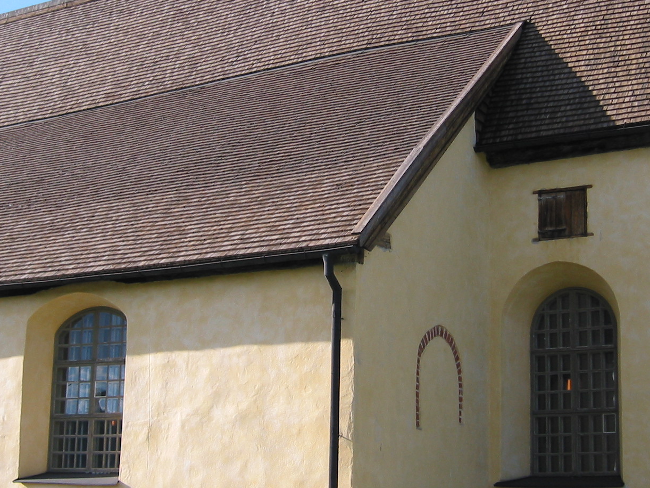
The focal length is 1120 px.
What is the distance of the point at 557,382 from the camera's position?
16.2 metres

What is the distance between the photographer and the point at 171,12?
965 inches

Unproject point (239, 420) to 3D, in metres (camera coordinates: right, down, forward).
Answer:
(-1.05, 2.15, 13.72)

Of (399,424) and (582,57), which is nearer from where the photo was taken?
(399,424)

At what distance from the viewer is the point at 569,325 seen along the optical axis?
1635 cm

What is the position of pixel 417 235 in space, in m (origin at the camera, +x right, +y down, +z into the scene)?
(1.21, -0.11, 14.58)

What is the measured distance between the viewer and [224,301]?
14236 millimetres

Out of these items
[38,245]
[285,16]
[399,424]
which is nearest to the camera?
[399,424]

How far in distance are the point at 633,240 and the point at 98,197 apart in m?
7.99

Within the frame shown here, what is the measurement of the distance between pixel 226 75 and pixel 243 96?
211cm

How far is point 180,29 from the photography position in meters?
23.7

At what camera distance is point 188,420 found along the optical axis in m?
14.2

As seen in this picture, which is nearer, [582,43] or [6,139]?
[582,43]

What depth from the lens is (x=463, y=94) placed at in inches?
618

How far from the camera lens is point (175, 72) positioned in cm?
2227

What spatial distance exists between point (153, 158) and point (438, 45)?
16.9 ft

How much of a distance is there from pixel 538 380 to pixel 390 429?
12.0ft

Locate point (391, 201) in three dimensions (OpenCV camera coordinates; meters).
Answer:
(0.80, -0.51, 13.46)

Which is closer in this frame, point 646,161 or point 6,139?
point 646,161

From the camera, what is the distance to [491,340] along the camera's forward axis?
1634cm

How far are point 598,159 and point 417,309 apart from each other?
380 cm

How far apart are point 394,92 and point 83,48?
10.5 metres

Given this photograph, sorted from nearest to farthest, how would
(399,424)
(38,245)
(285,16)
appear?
(399,424) → (38,245) → (285,16)
